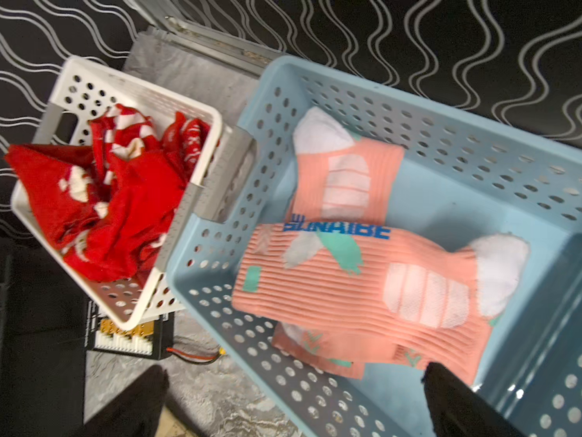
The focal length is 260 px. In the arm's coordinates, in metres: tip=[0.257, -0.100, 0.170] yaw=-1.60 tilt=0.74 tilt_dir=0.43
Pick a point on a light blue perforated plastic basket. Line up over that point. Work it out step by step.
Light blue perforated plastic basket: at (486, 178)
Going straight down, the gripper lands at: (358, 329)
Gap right in the image ≈ 0.098 m
Gap up in the image ≈ 0.107 m
Image right, in the arm's axes = (cos(yaw), sin(yaw)) = (cos(-1.60), sin(-1.60)) = (-0.029, -1.000)
Image up, in the arm's axes = (-sin(yaw), cos(yaw)) = (1.000, -0.029)
Move = gap right * image right + gap up * image up = 0.098 * (-0.029, -1.000) + 0.107 * (1.000, -0.029) = (0.104, -0.101) m
New position = tip + move = (0.257, -0.100) + (0.104, -0.101) = (0.361, -0.201) m
Length of the move = sqrt(0.104^2 + (-0.101)^2) = 0.145 m
Lined up already (within 0.02 m)? 0.145 >= 0.02, so no
